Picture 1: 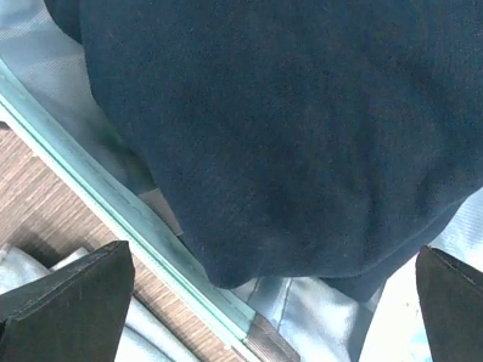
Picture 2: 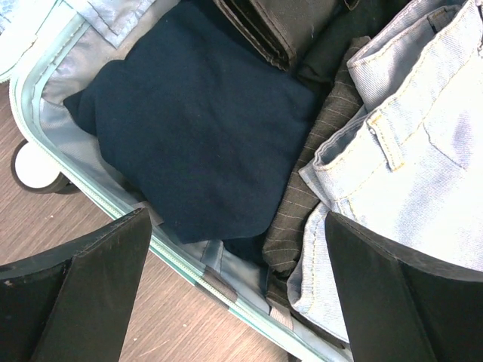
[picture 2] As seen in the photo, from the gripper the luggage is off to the left.
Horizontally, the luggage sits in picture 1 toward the right.
